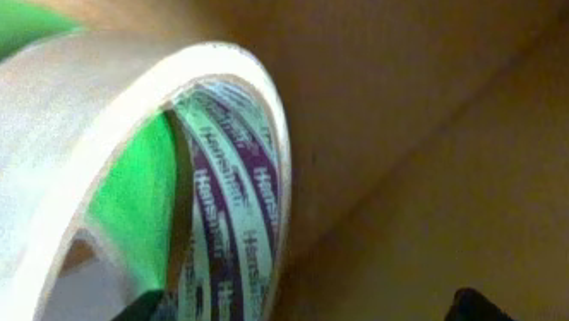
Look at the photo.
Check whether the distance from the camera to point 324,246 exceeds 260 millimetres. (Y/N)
N

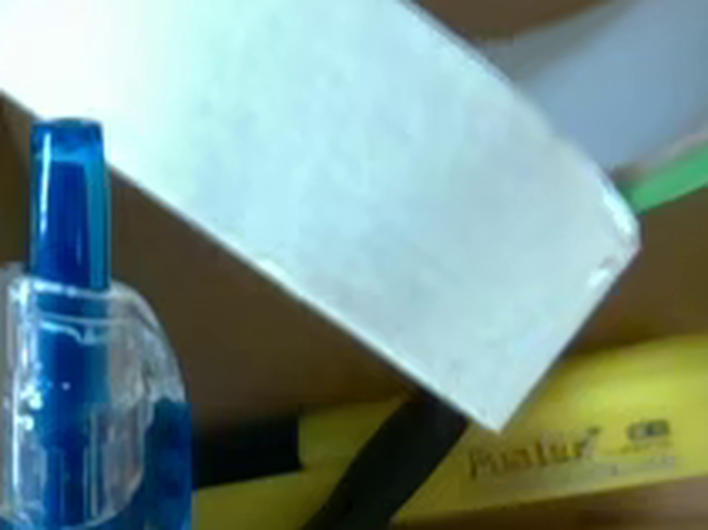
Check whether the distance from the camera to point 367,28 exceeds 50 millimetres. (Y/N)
Y

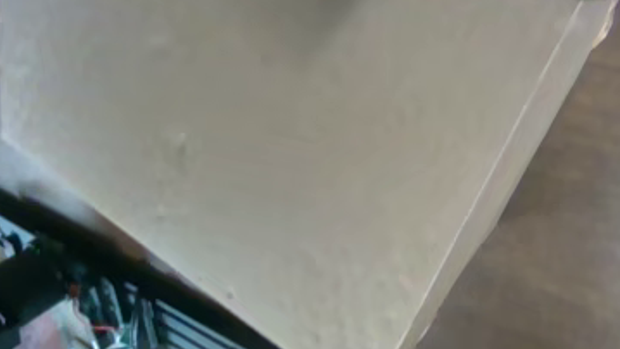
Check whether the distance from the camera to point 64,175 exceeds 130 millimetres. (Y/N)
Y

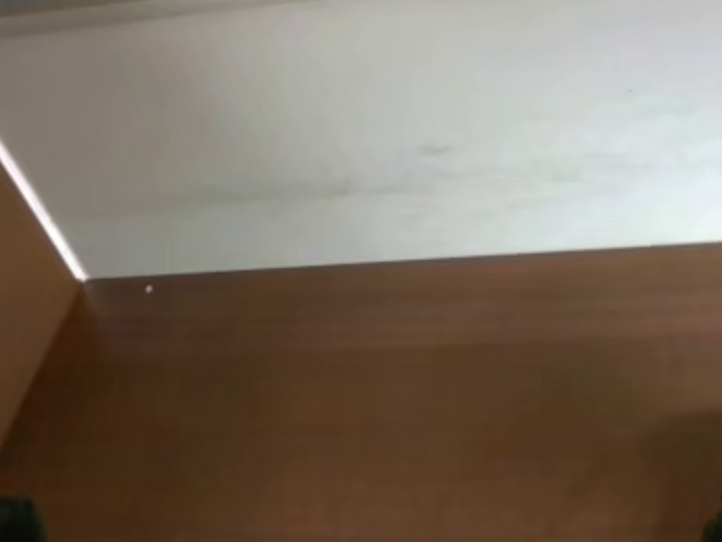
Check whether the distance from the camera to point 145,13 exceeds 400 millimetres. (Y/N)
Y

